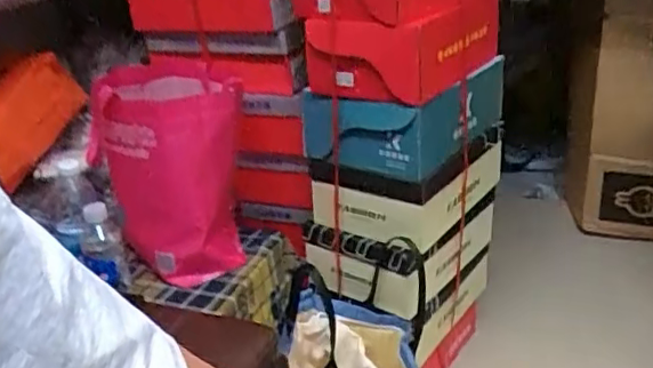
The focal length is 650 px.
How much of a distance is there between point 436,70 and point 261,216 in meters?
0.481

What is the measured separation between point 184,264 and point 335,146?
31.7 cm

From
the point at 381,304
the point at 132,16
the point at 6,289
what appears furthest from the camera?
the point at 132,16

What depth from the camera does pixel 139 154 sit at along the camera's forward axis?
3.284ft

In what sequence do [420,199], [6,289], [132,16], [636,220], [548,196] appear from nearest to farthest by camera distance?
[6,289] < [420,199] < [132,16] < [636,220] < [548,196]

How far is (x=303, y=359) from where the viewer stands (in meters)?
1.049

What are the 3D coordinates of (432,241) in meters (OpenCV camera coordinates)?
(0.167, 0.091, 1.029)

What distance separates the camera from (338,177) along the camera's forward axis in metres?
1.068

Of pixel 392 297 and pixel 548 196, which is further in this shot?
pixel 548 196

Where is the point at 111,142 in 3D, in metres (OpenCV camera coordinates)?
(-0.338, -0.065, 1.021)

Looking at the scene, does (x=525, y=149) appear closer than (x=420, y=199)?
No

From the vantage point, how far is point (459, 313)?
3.951ft

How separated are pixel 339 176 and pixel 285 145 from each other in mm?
151

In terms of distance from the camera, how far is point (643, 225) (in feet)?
5.030

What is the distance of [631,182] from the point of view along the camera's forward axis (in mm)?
1485

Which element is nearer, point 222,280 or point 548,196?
point 222,280

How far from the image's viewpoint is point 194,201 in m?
1.014

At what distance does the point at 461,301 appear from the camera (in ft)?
3.947

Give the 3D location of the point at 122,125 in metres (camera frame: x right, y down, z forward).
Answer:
(-0.310, -0.089, 0.988)

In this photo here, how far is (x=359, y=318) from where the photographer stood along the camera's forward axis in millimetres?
1088

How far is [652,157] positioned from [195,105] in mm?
992

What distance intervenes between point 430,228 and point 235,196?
47.8 cm

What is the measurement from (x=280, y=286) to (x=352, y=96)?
40.8 centimetres
